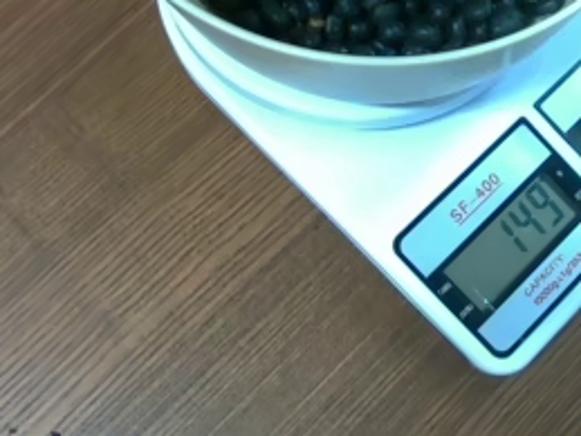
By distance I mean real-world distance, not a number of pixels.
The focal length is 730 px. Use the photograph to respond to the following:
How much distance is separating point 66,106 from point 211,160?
0.195ft

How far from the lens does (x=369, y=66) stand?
17.7 centimetres

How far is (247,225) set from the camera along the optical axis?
0.276 meters

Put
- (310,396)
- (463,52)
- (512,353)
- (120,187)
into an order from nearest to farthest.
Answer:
(463,52), (512,353), (310,396), (120,187)

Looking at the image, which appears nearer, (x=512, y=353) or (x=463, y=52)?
(x=463, y=52)

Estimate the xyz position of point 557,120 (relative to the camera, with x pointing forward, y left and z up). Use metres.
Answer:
(0.251, -0.096, 0.035)

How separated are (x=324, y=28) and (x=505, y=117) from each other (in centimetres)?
7.3

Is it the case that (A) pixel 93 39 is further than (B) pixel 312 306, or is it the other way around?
(A) pixel 93 39

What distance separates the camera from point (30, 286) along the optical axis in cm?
27.9

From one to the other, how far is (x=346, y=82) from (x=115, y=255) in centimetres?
12.2

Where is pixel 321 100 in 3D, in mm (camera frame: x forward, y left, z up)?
(244, -11, 39)

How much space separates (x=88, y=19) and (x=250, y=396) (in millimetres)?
160

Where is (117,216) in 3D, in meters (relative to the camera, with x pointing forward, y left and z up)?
(0.282, 0.061, 0.000)

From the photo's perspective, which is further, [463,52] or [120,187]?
[120,187]

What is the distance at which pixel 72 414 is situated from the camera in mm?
266

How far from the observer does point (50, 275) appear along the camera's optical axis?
0.918 feet

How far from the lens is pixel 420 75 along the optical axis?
0.594 feet

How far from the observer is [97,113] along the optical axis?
0.294m

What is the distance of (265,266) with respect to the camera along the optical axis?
272 millimetres

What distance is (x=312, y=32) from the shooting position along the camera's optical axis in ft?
0.744

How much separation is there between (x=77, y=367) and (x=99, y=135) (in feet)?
0.281

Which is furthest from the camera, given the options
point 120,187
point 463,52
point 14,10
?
point 14,10

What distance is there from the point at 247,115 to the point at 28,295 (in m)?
0.101
